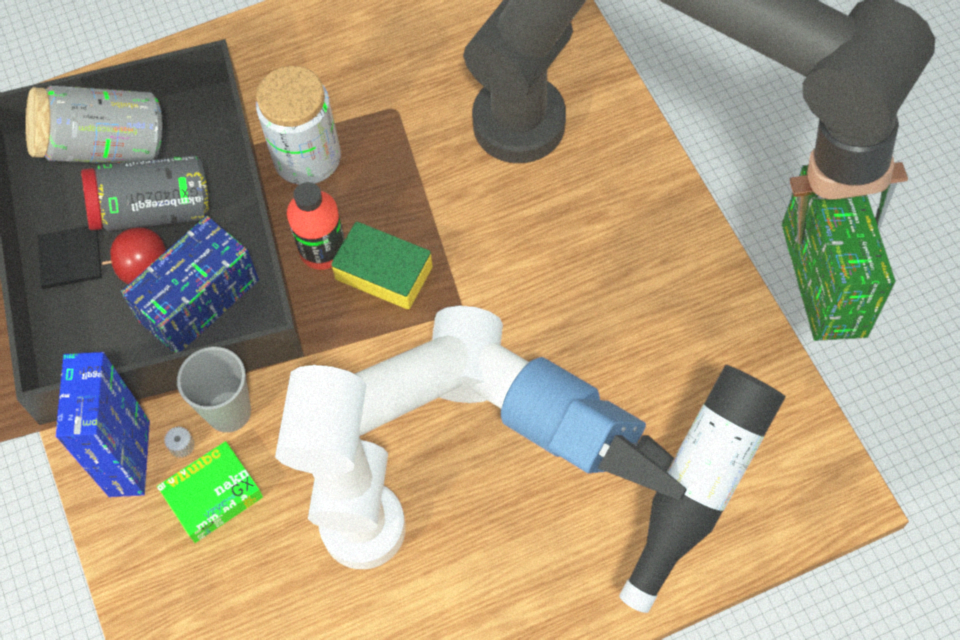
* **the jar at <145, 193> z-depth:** 152 centimetres.
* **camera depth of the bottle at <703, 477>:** 119 centimetres.
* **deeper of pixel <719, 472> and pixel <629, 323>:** Pixel <629, 323>.
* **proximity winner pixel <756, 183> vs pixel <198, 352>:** Pixel <198, 352>.
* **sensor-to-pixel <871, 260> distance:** 140 centimetres.
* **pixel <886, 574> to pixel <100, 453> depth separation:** 78 centimetres.
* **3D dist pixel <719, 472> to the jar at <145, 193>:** 72 centimetres.
